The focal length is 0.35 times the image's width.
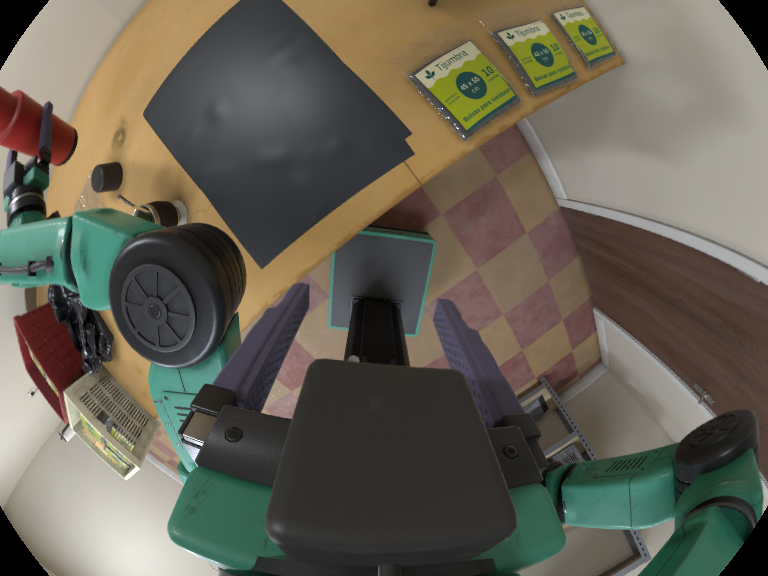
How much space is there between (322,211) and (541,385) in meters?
1.860

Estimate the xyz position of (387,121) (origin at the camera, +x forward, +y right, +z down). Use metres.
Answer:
(0.389, 0.006, -0.281)

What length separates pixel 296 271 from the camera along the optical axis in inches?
19.25

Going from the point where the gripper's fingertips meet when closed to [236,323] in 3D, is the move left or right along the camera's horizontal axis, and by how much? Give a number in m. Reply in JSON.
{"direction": "left", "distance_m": 0.110}

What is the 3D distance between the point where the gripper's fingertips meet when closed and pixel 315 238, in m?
0.335

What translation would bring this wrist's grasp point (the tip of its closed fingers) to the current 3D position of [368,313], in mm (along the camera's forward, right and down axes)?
(794, -49, 83)

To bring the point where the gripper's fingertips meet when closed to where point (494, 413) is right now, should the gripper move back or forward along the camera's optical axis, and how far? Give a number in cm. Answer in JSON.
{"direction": "back", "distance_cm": 8.9}

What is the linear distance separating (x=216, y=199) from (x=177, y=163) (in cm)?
13.5

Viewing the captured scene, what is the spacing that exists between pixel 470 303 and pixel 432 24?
125.8 cm

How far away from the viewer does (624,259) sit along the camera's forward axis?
2.820 feet

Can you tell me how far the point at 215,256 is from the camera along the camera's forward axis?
13.8 cm

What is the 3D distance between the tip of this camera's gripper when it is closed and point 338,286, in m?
0.899

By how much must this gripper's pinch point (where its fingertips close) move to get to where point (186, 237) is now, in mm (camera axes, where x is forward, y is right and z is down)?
(-48, -105, -38)

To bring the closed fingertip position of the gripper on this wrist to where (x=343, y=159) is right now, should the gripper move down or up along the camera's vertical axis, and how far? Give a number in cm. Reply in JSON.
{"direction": "up", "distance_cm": 22.8}

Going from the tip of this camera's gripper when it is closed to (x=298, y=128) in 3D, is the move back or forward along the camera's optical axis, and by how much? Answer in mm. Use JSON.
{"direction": "forward", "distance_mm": 218}

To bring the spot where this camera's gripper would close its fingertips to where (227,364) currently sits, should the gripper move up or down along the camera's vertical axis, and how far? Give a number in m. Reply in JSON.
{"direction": "down", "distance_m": 0.018}

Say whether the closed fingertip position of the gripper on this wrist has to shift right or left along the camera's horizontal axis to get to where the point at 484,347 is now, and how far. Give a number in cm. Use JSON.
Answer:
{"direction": "right", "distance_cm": 5.5}

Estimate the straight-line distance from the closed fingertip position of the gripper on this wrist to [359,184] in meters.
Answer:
0.325

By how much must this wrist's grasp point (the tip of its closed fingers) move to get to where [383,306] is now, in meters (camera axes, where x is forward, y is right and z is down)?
(0.864, 0.005, 0.062)

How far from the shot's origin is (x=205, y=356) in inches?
5.26
